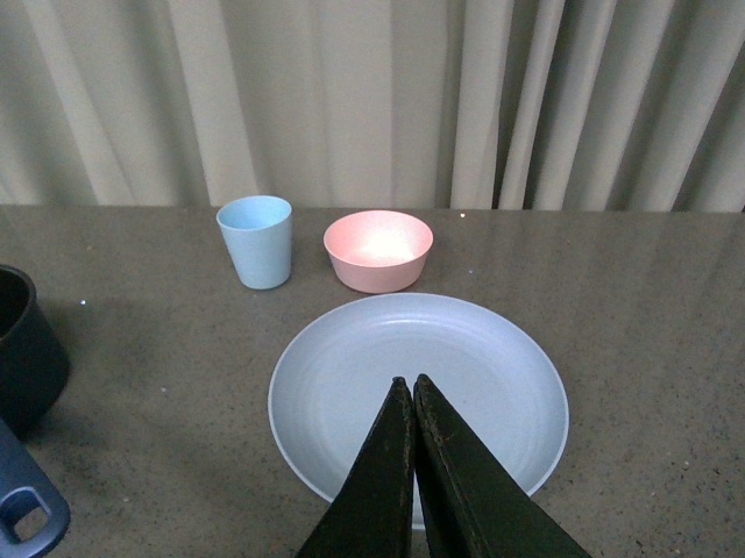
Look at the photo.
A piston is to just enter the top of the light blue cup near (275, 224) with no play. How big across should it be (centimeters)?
7.1
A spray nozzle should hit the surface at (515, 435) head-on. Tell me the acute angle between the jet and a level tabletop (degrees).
79
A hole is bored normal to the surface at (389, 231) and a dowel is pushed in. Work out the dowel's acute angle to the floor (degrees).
24
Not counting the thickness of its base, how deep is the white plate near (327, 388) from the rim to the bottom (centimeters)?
2.5
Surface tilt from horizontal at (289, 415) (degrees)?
37
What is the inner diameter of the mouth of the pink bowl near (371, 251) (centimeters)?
11.2
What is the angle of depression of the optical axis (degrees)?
35
